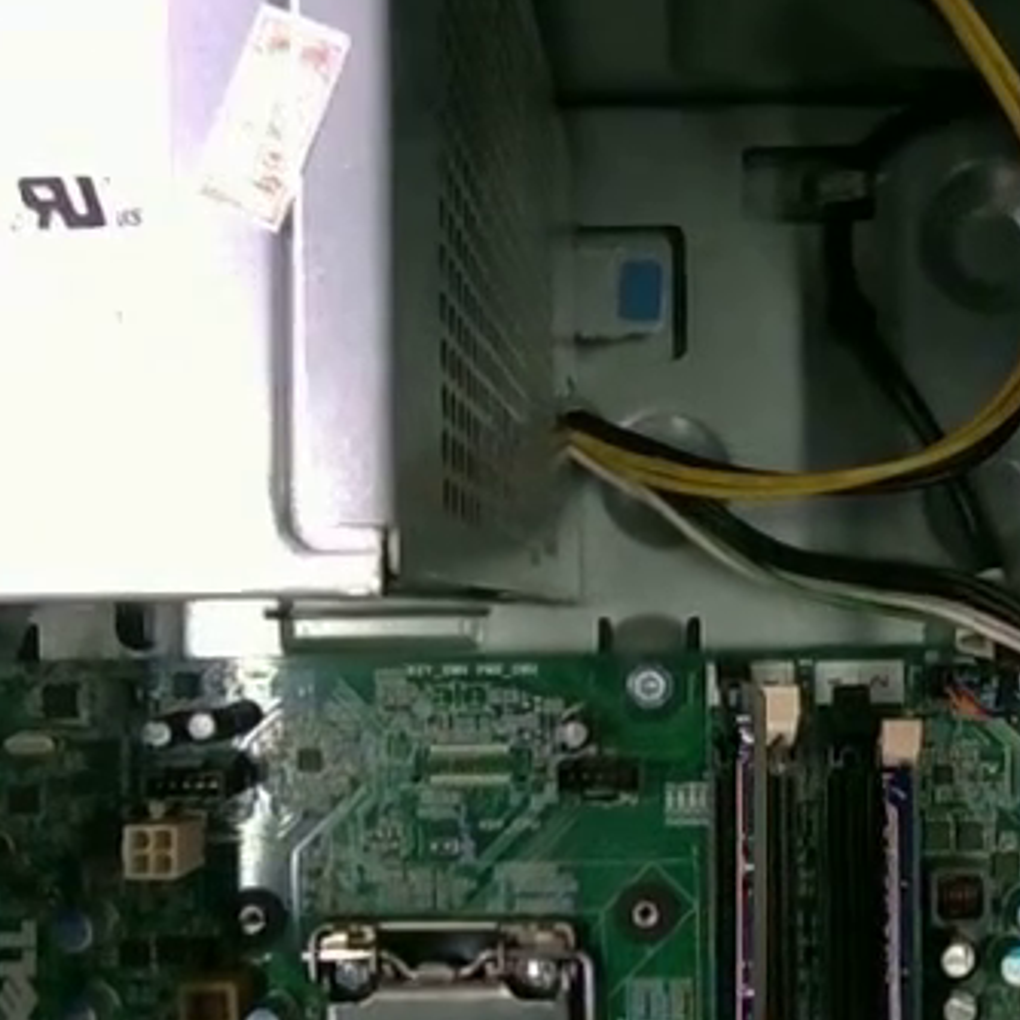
Longest side of the white printed label at (285, 80) — how long, in m?
=> 0.015
